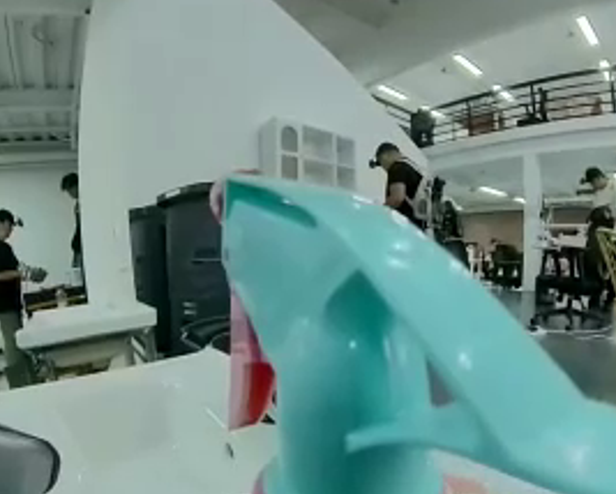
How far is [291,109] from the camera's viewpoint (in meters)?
3.352

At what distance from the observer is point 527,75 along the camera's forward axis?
187.06 inches

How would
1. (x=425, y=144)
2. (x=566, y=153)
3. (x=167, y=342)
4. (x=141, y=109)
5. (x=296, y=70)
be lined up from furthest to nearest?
(x=425, y=144) > (x=566, y=153) > (x=296, y=70) > (x=141, y=109) > (x=167, y=342)

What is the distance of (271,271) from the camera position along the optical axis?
80 millimetres

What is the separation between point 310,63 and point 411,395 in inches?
157.41

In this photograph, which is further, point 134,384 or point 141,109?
point 141,109

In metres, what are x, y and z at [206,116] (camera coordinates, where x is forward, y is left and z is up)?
(2.800, 0.809, 1.048)

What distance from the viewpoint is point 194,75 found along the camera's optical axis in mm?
2743

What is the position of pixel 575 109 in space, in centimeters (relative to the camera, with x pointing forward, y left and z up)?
(423.7, -376.4, 221.4)

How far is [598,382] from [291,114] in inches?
127.23

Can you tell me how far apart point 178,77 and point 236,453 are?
293.9 cm

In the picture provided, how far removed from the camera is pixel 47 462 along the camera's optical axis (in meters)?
0.287

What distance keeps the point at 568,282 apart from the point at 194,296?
9.975 ft

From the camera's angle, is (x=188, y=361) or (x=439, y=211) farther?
(x=439, y=211)

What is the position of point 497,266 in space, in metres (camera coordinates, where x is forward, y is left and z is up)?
(4.455, -2.628, -0.193)

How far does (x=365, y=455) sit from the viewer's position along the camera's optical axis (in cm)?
6.2

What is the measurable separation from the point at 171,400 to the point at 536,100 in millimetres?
6214

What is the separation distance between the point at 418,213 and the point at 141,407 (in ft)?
8.306

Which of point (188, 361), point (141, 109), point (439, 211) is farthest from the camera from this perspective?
point (439, 211)

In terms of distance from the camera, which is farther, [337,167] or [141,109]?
[337,167]

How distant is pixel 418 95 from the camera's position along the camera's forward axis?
5959 mm

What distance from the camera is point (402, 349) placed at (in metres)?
0.064

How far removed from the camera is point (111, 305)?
1418mm
